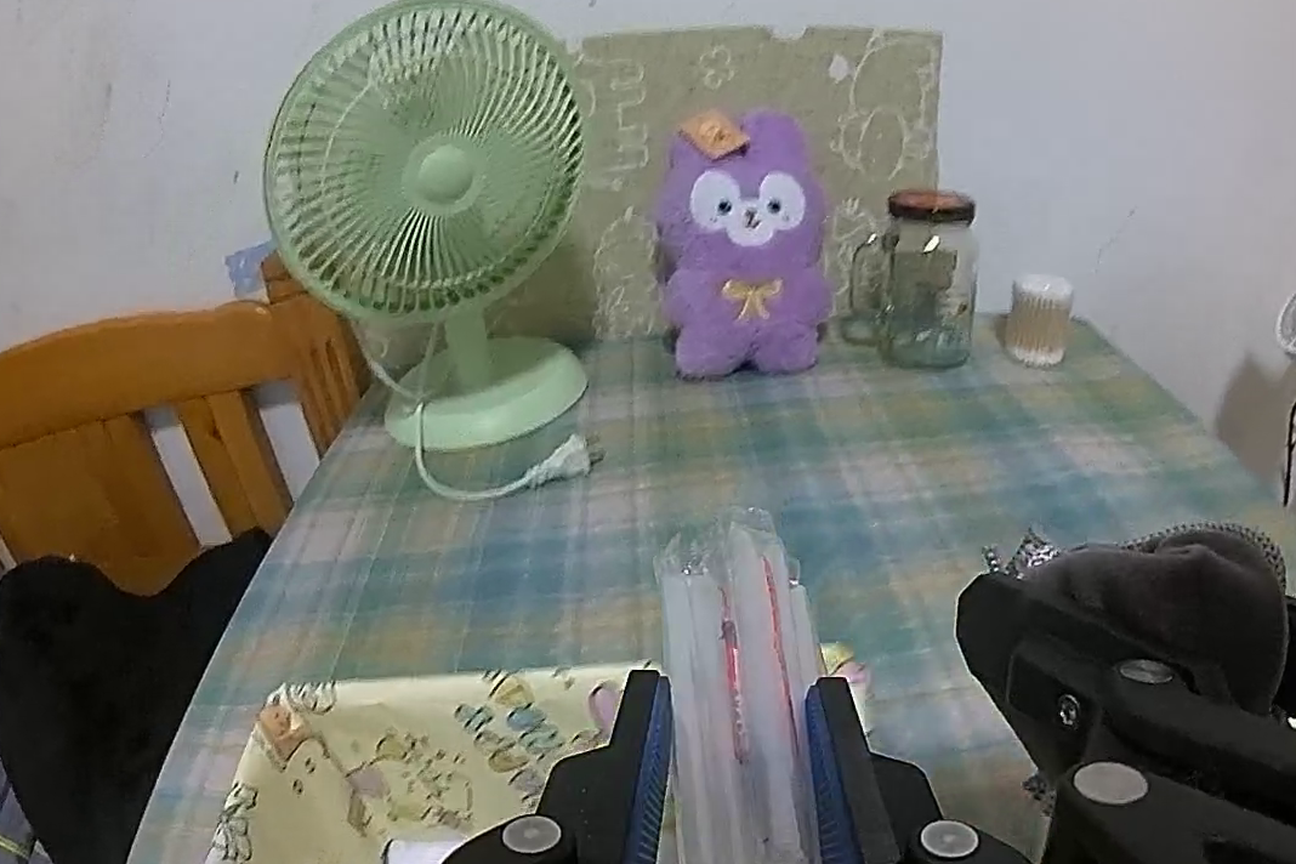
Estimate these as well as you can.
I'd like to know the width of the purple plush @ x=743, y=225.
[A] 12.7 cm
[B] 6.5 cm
[A] 12.7 cm
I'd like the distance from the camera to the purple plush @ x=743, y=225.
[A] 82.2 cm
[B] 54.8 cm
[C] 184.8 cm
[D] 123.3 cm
[B] 54.8 cm
